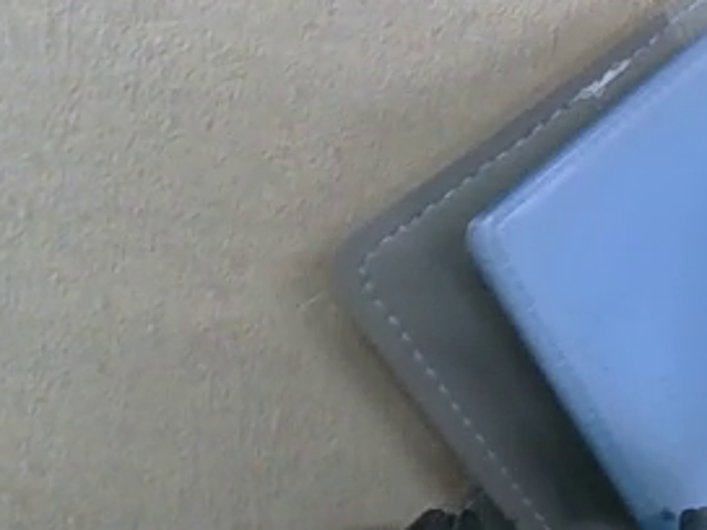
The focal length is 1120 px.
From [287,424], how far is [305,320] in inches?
0.56

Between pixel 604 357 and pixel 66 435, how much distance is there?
6.8 cm

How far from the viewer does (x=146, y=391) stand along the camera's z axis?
0.15 m

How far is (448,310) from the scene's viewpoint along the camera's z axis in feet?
0.51

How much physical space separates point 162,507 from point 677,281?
0.07m

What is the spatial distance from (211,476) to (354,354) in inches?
0.96

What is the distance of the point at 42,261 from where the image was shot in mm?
147

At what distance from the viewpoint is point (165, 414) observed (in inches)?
5.98

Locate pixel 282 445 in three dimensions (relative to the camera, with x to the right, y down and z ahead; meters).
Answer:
(-0.009, 0.024, 0.155)

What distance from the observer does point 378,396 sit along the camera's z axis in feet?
0.52

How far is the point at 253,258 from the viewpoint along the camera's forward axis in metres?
0.15

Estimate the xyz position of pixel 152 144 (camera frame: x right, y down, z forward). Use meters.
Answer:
(-0.023, -0.014, 0.148)

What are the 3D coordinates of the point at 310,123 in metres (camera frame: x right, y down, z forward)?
(-0.005, -0.018, 0.151)

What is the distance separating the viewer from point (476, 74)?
0.15 meters

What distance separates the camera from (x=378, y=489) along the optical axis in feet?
0.52

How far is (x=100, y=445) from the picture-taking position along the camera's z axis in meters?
0.15

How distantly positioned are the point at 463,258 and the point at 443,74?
0.081 feet

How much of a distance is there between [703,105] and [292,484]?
2.97 inches
